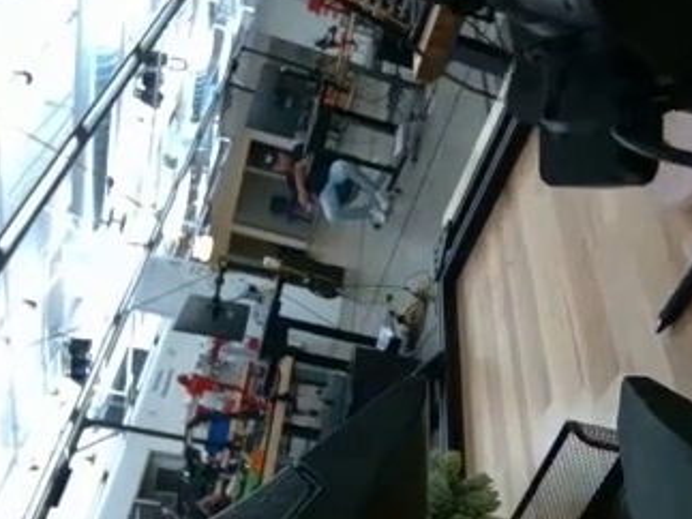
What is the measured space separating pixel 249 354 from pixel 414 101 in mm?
2639

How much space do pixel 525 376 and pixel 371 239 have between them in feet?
16.214

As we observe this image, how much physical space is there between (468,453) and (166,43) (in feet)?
16.968

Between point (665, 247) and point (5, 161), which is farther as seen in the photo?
point (5, 161)

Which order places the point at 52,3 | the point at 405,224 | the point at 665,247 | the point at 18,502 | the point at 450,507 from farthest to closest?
the point at 405,224 → the point at 52,3 → the point at 18,502 → the point at 450,507 → the point at 665,247

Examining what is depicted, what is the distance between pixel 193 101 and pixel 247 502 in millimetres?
5542

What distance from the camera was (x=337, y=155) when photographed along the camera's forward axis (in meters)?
5.659

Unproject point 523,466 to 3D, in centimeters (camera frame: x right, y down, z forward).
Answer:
(14.8, 17.3, 55.8)

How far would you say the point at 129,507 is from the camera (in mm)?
4514

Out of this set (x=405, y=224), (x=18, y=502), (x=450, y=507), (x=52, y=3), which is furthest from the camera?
(x=405, y=224)

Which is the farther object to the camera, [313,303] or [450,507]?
[313,303]

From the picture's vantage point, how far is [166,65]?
17.629 feet

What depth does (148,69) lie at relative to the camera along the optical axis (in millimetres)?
5358

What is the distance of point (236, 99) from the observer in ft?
17.760

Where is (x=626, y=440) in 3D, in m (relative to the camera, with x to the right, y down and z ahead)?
(0.039, 0.026, 0.092)

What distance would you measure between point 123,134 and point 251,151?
0.875m

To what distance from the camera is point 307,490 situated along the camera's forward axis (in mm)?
70

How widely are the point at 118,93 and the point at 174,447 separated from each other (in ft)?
8.180

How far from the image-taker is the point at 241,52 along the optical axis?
5.386 m

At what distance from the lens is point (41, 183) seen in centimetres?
482.4

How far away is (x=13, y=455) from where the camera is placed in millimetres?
4727

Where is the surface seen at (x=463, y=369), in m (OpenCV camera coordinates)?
(0.139, 0.129, 0.798)

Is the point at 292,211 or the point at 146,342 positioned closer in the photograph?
the point at 146,342
